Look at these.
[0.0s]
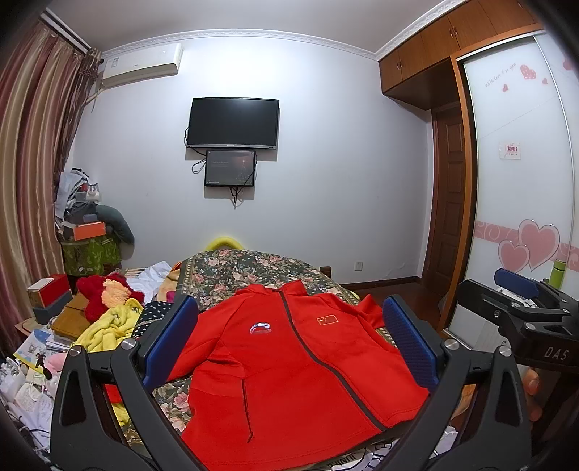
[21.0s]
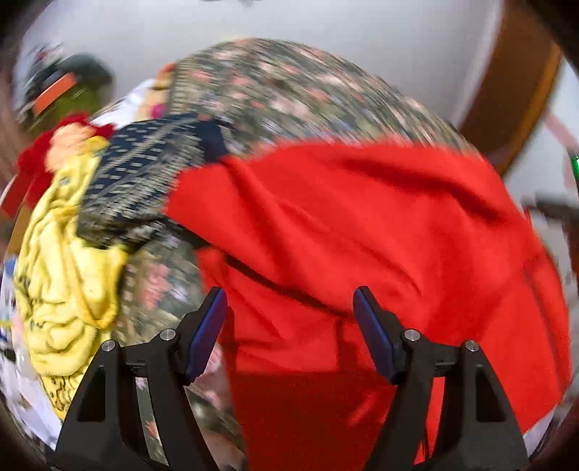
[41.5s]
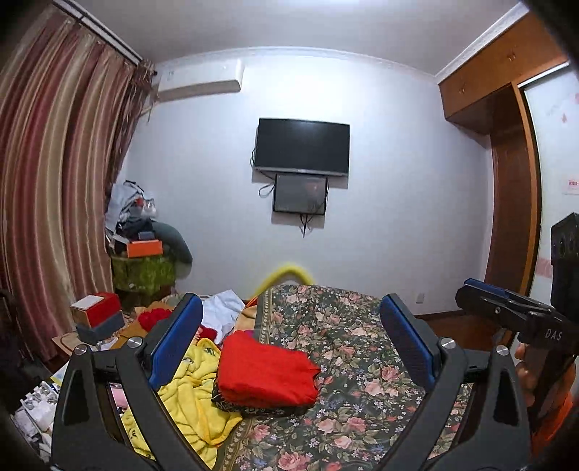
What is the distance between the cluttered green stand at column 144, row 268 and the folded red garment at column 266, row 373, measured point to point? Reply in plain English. Just about 133.5cm.
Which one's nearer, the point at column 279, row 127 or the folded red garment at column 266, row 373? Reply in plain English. Closer: the folded red garment at column 266, row 373
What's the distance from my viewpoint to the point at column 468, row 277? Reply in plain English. That's 179.2cm.
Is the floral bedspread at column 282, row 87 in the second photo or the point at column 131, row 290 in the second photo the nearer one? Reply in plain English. Closer: the point at column 131, row 290 in the second photo
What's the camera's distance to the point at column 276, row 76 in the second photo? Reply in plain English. The point at column 276, row 76 in the second photo sits about 46.5cm away.
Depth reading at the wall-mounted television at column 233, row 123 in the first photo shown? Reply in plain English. Looks like 159.8cm.
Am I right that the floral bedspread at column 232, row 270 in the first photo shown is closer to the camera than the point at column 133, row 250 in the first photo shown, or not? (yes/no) Yes.
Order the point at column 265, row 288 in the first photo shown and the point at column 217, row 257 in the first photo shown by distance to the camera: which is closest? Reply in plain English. The point at column 265, row 288 in the first photo shown, by the look of it.
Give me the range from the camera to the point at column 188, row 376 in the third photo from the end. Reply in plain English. The point at column 188, row 376 in the third photo from the end sits about 39.8cm away.
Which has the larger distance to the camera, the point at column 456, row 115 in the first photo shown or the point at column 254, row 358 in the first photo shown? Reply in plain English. It's the point at column 456, row 115 in the first photo shown.
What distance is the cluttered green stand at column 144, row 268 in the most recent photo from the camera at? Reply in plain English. Around 134.0cm.
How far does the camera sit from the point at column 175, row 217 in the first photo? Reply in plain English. Its depth is about 171.2cm.
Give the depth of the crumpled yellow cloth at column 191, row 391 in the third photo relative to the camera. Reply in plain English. Somewhere near 40.1cm.
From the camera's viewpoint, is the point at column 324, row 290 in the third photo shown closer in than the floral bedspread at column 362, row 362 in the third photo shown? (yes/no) No.
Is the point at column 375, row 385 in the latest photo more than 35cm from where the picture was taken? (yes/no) Yes.
